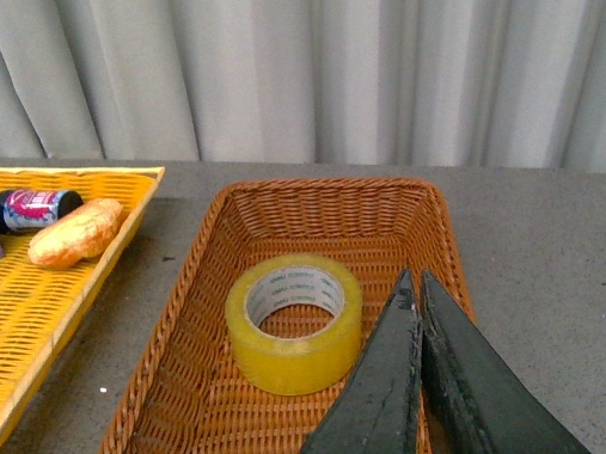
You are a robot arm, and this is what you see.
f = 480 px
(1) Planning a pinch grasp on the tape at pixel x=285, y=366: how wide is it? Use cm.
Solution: 10.0
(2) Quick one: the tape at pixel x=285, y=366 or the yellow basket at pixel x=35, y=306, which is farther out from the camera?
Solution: yellow basket
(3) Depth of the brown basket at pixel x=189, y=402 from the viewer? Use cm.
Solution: 34.5
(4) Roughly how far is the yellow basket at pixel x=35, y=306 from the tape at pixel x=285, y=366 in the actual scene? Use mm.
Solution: 273
